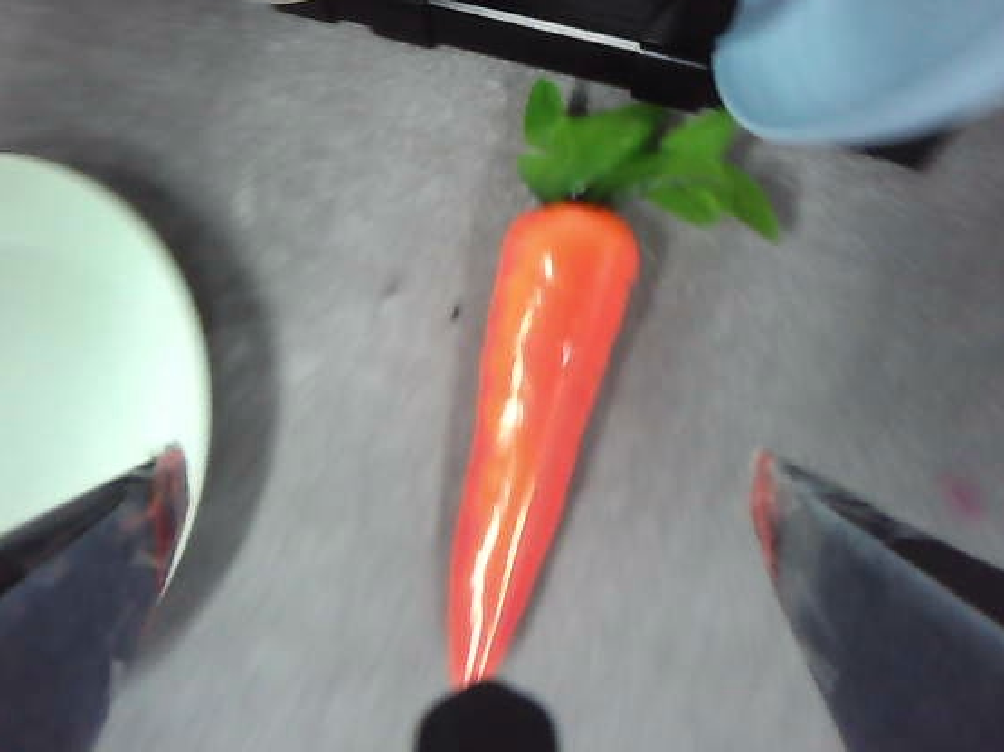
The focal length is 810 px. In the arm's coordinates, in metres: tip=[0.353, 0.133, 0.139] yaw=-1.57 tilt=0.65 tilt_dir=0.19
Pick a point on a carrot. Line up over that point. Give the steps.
Carrot: pixel (532, 411)
Where the gripper would land: (522, 501)
Gap right in the image ~ 0.004 m
Gap up in the image ~ 0.024 m
Image right, in the arm's axes = (cos(yaw), sin(yaw)) = (cos(-1.57), sin(-1.57)) = (0.001, -1.000)
Image up, in the arm's axes = (-sin(yaw), cos(yaw)) = (1.000, 0.001)
Move = gap right * image right + gap up * image up = 0.004 * (0.001, -1.000) + 0.024 * (1.000, 0.001) = (0.024, -0.004) m
Goal = tip + move = (0.353, 0.133) + (0.024, -0.004) = (0.377, 0.129) m
Length of the move = sqrt(0.024**2 + (-0.004)**2) = 0.024 m
Lined up before moving (within 0.02 m)? 0.024 >= 0.02, so no
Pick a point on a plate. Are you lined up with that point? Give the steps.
Plate: pixel (8, 355)
Where the gripper would land: (522, 501)
Gap right in the image ~ -0.186 m
Gap up in the image ~ 0.052 m
Image right, in the arm's axes = (cos(yaw), sin(yaw)) = (cos(-1.57), sin(-1.57)) = (0.001, -1.000)
Image up, in the arm's axes = (-sin(yaw), cos(yaw)) = (1.000, 0.001)
Move = gap right * image right + gap up * image up = -0.186 * (0.001, -1.000) + 0.052 * (1.000, 0.001) = (0.052, 0.186) m
Goal = tip + move = (0.353, 0.133) + (0.052, 0.186) = (0.405, 0.319) m
Length of the move = sqrt(0.052**2 + 0.186**2) = 0.193 m
Lined up (within 0.02 m)? 0.193 >= 0.02, so no
